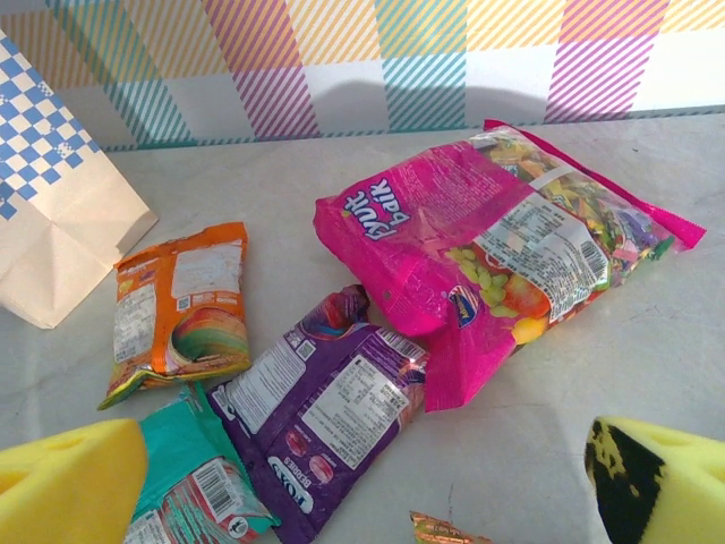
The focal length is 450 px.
Operator: What's farther from the viewpoint: the orange packet at <182, 312> or the purple packet at <323, 414>?
Robot: the orange packet
Operator: Answer this for the image: the pink packet at <476, 261> closer to the camera than the spot at <233, 500>? Reply YES or NO.
Robot: NO
Operator: Say how far the orange packet at <182, 312> is from the pink packet at <476, 261>.
Robot: around 236mm
Operator: Tell me if the spot at <421, 264> is beyond 400mm from the camera. Reply YES or NO.
Robot: NO
